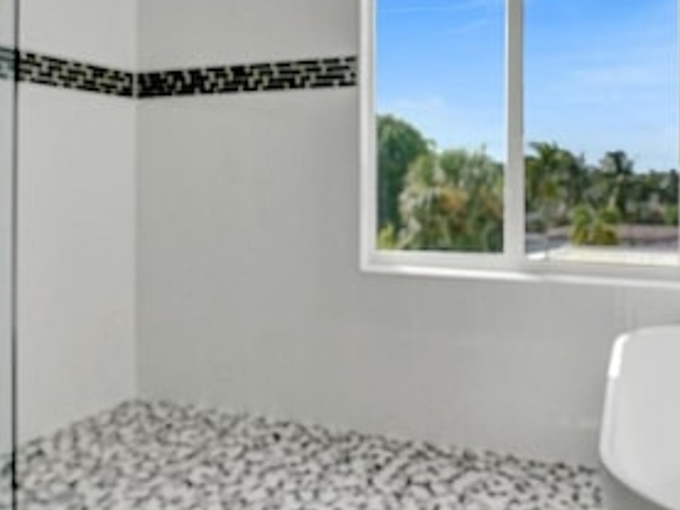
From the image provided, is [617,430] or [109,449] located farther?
[109,449]

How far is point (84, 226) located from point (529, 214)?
203 cm

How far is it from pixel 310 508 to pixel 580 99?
185 centimetres

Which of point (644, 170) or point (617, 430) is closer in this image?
point (617, 430)

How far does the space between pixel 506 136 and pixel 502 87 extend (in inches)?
8.4

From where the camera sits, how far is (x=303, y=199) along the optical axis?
10.2ft

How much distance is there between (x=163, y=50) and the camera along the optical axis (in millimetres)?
3342

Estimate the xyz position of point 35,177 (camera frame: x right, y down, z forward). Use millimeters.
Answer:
(-1313, -353, 2958)

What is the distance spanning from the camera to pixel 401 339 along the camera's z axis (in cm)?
296

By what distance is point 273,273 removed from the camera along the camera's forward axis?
3.20m

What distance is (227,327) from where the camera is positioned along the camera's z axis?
332 cm

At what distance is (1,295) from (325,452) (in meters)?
1.44

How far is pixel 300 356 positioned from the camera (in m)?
3.17

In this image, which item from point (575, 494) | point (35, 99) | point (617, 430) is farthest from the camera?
point (35, 99)

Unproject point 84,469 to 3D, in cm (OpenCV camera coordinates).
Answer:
(-97, 80, 276)

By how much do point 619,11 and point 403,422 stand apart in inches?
76.1

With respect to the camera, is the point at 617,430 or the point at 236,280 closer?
the point at 617,430

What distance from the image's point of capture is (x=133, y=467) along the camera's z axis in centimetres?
277

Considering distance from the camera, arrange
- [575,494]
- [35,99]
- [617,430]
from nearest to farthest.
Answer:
[617,430]
[575,494]
[35,99]

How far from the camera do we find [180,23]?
129 inches

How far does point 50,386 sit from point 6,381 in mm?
1246

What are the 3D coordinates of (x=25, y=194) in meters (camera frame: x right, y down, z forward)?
(-1.33, -0.27, 2.92)

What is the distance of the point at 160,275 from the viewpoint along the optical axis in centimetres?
346
